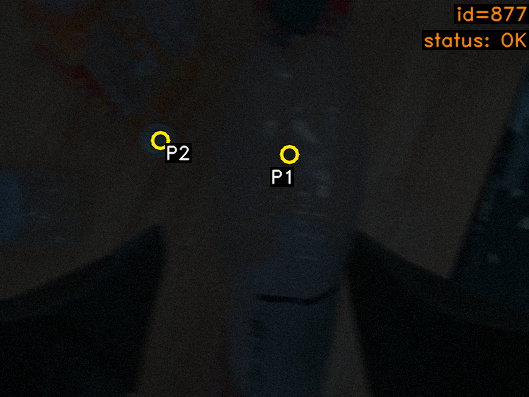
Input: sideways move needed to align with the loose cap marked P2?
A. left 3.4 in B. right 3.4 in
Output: A. left 3.4 in
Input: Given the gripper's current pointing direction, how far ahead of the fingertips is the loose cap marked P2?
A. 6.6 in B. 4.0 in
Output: A. 6.6 in
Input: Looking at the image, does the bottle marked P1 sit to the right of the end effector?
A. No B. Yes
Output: B. Yes
